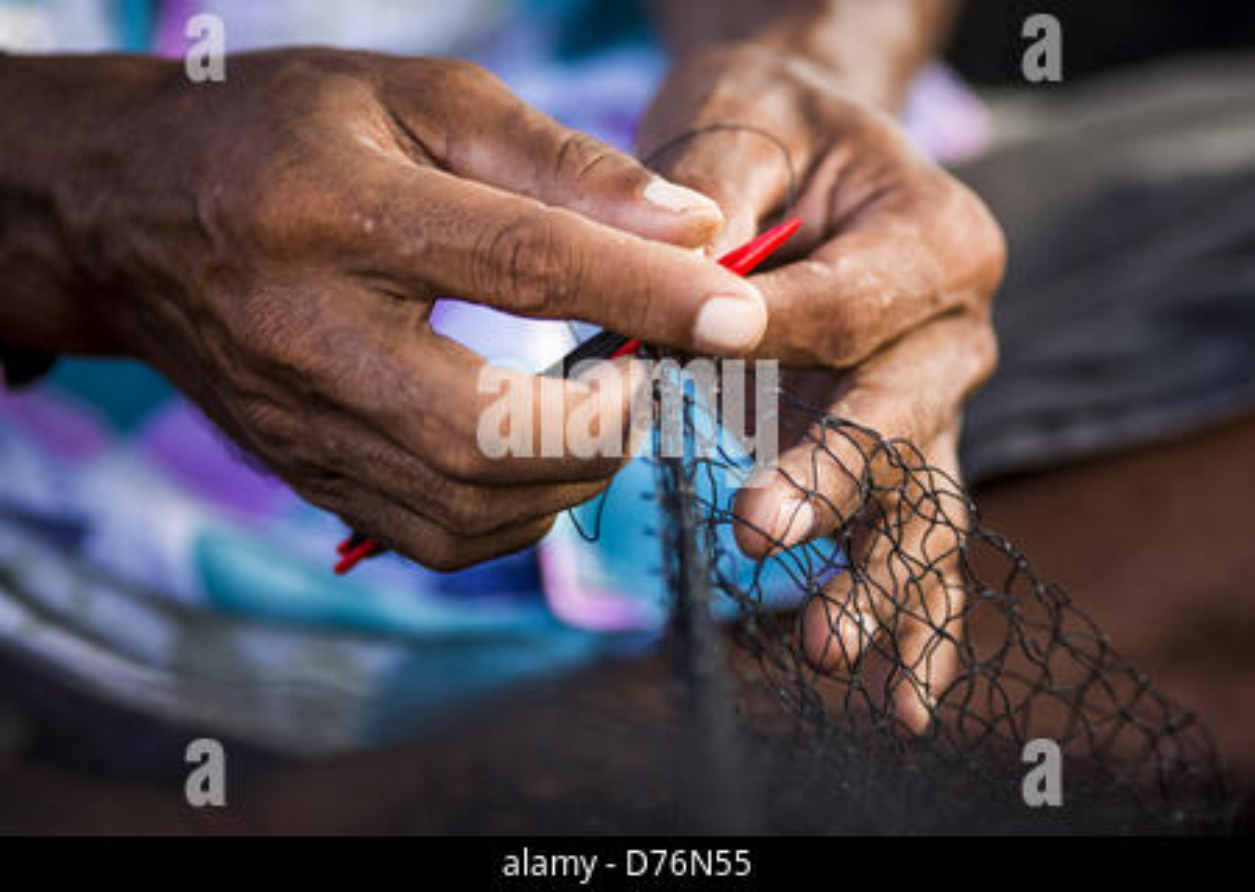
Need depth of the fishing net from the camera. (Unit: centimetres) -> 42.8
